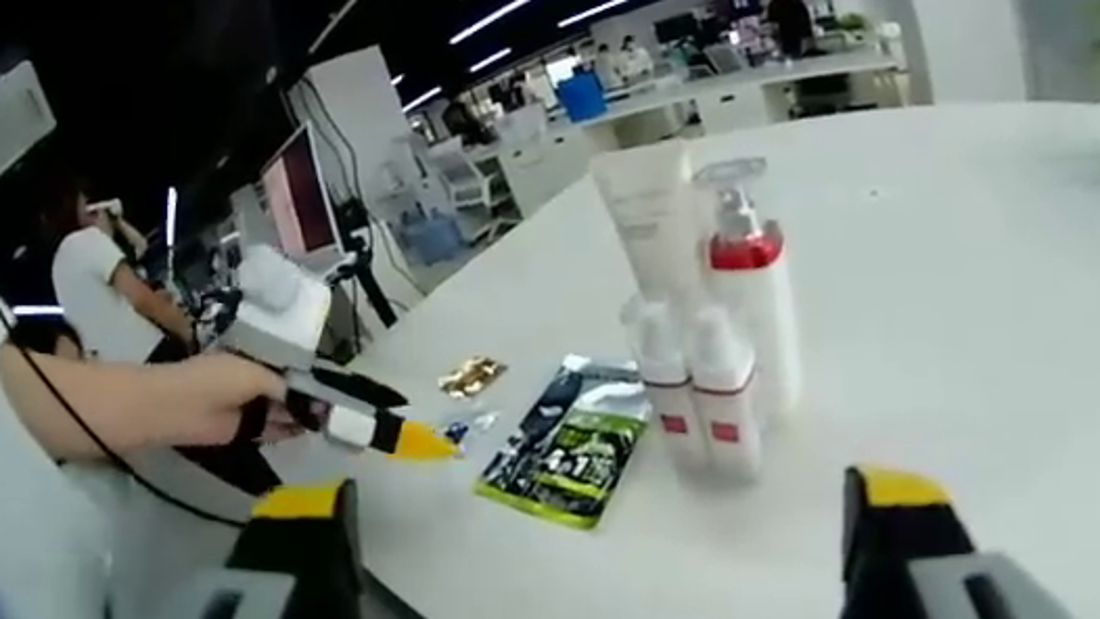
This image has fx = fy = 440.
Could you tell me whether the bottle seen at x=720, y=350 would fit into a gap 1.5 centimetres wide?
No
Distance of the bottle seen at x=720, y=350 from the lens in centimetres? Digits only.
19.4
